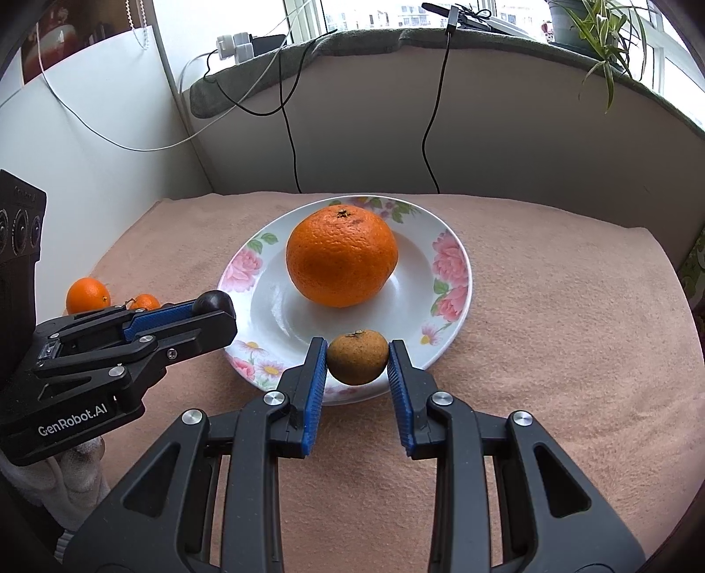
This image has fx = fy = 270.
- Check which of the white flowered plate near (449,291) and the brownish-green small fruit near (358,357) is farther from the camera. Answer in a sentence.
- I think the white flowered plate.
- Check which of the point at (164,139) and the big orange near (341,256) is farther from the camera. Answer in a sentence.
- I think the point at (164,139).
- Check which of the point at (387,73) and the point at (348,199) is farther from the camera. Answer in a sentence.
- I think the point at (387,73).
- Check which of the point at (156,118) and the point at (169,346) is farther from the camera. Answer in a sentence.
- I think the point at (156,118).
